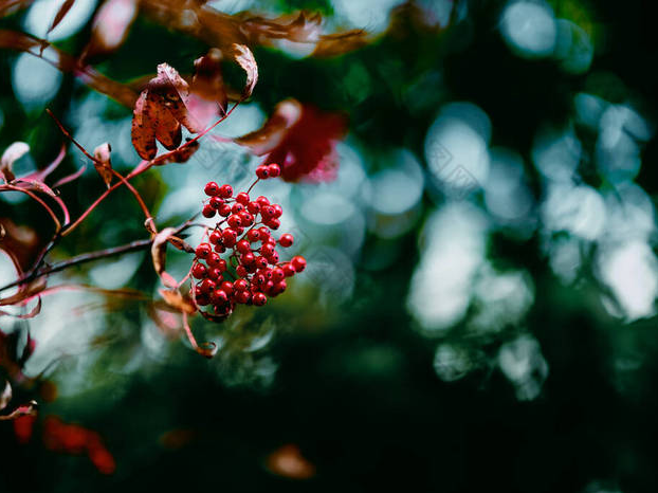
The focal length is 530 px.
1. Estimate the camera's range to the pink leaf near (248, 67). [m] No need to be exact.
0.28
2. What distance separates the pink leaf near (248, 67) from the dried brown leaf near (143, 128)? [m] No need to be exact.
0.06
